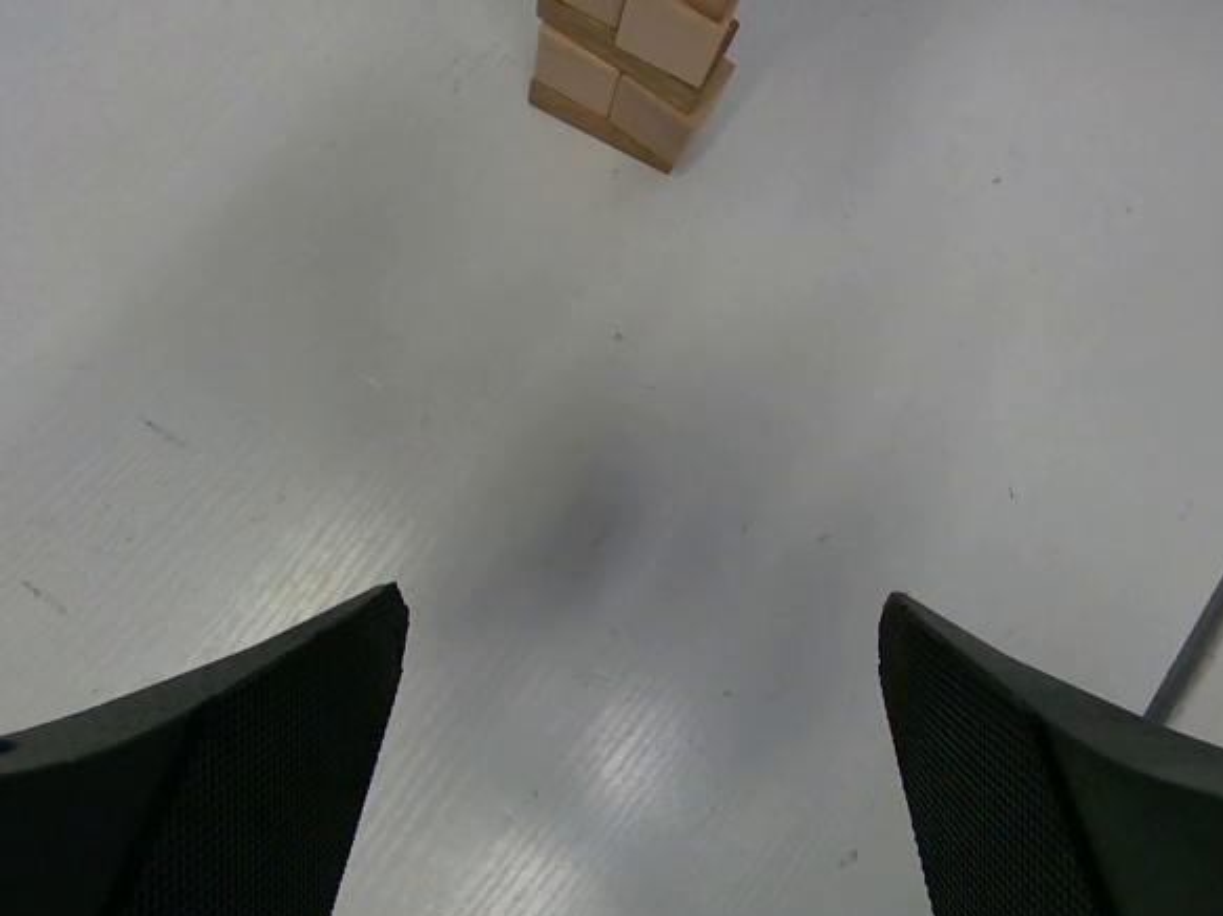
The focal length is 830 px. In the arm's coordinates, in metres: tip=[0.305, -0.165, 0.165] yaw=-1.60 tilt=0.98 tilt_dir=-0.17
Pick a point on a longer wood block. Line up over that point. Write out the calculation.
Longer wood block: pixel (595, 36)
Spot straight below the gripper: (565, 590)
Offset right in the image ~ 0.000 m
Offset up in the image ~ 0.176 m
Image right, in the arm's axes = (cos(yaw), sin(yaw)) = (cos(-1.60), sin(-1.60)) = (-0.029, -1.000)
Image up, in the arm's axes = (-sin(yaw), cos(yaw)) = (1.000, -0.029)
Move = offset right * image right + offset up * image up = 0.000 * (-0.029, -1.000) + 0.176 * (1.000, -0.029) = (0.176, -0.005) m
New position = tip + move = (0.305, -0.165) + (0.176, -0.005) = (0.481, -0.170) m
Distance to move = sqrt(0.176**2 + (-0.005)**2) = 0.176 m
Lined up before moving (within 0.02 m)? 0.176 >= 0.02, so no
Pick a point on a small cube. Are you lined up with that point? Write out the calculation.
Small cube: pixel (656, 125)
Spot straight below the gripper: (565, 590)
Offset right in the image ~ 0.024 m
Offset up in the image ~ 0.164 m
Image right, in the arm's axes = (cos(yaw), sin(yaw)) = (cos(-1.60), sin(-1.60)) = (-0.029, -1.000)
Image up, in the arm's axes = (-sin(yaw), cos(yaw)) = (1.000, -0.029)
Move = offset right * image right + offset up * image up = 0.024 * (-0.029, -1.000) + 0.164 * (1.000, -0.029) = (0.163, -0.029) m
New position = tip + move = (0.305, -0.165) + (0.163, -0.029) = (0.468, -0.194) m
Distance to move = sqrt(0.163**2 + (-0.029)**2) = 0.166 m
Lined up (within 0.02 m)? 0.166 >= 0.02, so no
